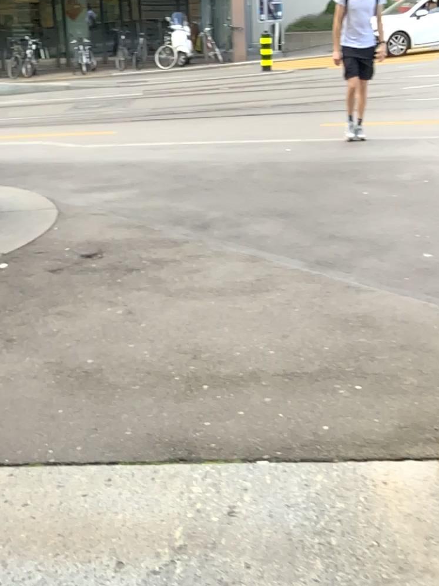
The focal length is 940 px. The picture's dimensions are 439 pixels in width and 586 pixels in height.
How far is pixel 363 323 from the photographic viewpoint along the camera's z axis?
4.63m

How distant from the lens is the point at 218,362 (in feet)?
13.7

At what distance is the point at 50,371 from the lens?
13.6 ft

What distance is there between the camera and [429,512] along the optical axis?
2829mm

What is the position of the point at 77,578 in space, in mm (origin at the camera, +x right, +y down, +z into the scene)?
(-393, 789, 2563)

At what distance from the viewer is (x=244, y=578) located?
252 centimetres

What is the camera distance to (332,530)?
2761 mm

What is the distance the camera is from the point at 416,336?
4436 millimetres

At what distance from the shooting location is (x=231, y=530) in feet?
9.19

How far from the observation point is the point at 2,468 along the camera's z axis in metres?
3.30
